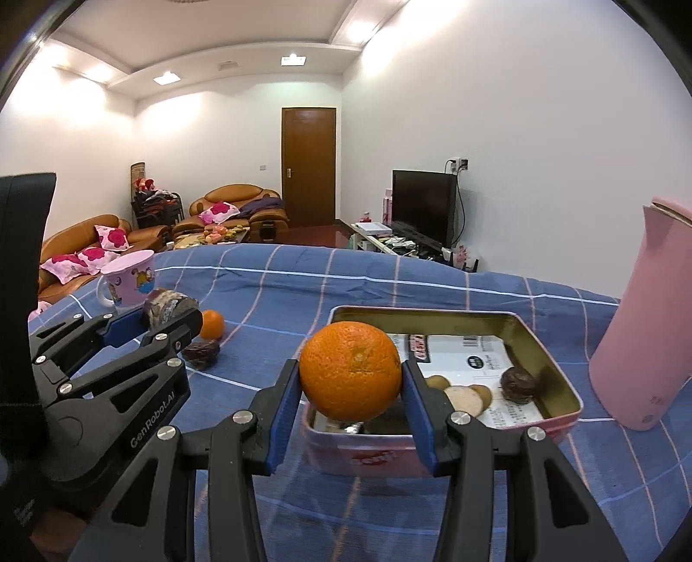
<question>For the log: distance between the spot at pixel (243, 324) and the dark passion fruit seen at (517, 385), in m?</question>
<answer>0.304 meters</answer>
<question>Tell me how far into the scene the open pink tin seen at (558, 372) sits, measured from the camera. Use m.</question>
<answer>0.162 meters</answer>
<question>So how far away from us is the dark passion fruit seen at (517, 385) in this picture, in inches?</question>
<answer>7.2 inches</answer>
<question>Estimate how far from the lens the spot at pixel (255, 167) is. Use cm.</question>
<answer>368.1 centimeters</answer>
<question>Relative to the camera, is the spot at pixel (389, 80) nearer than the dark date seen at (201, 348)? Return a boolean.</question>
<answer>false</answer>
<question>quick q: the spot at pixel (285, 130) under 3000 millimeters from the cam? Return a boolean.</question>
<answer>false</answer>
